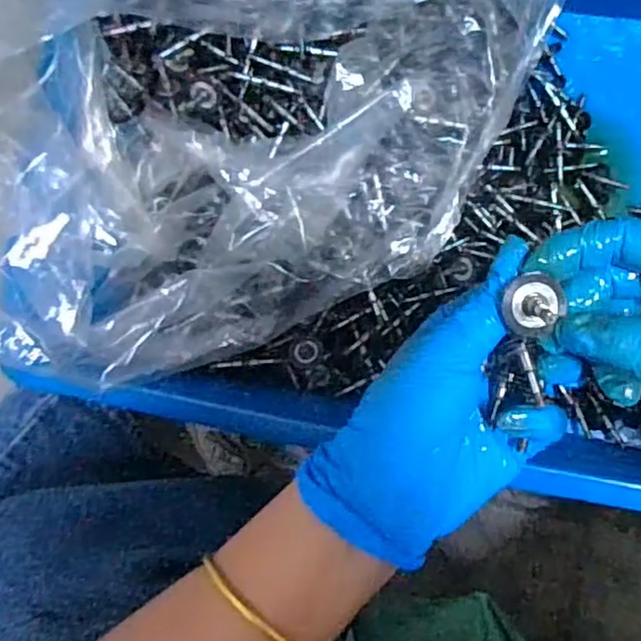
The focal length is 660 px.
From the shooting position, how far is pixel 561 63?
47.1cm

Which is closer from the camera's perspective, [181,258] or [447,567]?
[181,258]

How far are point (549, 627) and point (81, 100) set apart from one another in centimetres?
64.8

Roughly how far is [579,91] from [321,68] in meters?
0.198

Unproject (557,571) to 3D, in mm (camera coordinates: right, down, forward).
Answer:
(256, 264, 693)

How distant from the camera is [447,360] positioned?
25.7 centimetres

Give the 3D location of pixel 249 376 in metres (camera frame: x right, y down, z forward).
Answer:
(-0.045, 0.036, 0.481)

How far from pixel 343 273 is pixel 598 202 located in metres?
0.198

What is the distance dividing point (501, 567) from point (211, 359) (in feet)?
1.416

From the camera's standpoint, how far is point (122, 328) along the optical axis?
43.8 cm

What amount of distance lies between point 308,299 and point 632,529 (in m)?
0.474

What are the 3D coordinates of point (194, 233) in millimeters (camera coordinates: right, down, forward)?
(-82, -63, 474)

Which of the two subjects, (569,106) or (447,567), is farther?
(447,567)

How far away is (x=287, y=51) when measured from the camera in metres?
0.448

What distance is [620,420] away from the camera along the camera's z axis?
1.483 ft

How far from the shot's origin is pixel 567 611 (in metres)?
0.683

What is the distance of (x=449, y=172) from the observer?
43.7cm

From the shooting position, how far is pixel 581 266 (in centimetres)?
24.1

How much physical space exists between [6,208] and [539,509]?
0.576 m

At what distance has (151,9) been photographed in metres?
0.407
